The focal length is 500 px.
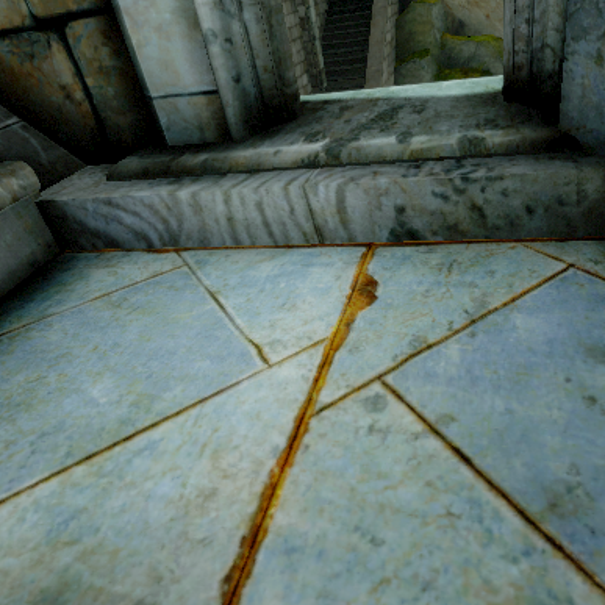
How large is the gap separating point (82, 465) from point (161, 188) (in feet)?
2.47

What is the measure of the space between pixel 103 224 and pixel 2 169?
0.26 meters

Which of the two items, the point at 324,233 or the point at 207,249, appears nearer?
the point at 324,233

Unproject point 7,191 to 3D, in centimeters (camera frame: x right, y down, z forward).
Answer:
(-71, -27, 133)

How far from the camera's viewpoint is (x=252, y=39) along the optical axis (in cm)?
137

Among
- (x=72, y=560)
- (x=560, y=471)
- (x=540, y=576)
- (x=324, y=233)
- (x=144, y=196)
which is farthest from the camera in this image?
(x=144, y=196)

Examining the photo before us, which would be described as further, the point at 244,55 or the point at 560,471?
the point at 244,55

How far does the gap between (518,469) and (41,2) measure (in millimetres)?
1644

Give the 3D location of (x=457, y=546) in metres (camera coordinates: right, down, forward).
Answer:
(0.17, 0.27, 0.54)

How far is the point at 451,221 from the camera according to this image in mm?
1082

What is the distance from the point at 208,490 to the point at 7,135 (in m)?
1.34

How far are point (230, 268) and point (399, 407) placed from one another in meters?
0.62

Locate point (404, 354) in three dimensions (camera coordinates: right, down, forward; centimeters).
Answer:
(17, 9, 82)

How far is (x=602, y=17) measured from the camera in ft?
2.84

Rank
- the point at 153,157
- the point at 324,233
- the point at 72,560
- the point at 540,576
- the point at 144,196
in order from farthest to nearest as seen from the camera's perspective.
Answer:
1. the point at 153,157
2. the point at 144,196
3. the point at 324,233
4. the point at 72,560
5. the point at 540,576

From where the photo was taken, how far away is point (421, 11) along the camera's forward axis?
1679 centimetres

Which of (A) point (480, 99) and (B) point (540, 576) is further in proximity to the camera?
(A) point (480, 99)

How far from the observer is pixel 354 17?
56.0 ft

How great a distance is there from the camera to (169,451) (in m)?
0.76

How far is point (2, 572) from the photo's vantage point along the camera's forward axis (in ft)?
2.16

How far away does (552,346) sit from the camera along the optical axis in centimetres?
76

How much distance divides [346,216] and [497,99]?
600mm

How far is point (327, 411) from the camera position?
2.48 feet
